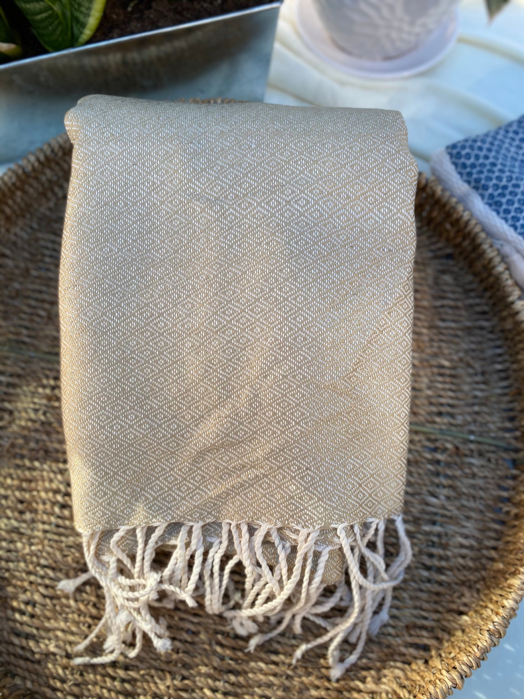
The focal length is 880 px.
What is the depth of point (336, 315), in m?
0.589
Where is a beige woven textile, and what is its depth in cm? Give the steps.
Location: (239, 360)
Endpoints: (231, 104), (252, 641)
Size in the image = sqrt((252 - 231)^2 + (641 - 104)^2) = 537 px
Actual size: about 36.0 cm
Depth = focal length * actual size / size in the image = 880 * 36.0 / 537 = 59.0 cm
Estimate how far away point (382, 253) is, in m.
0.592
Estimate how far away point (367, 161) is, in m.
0.592
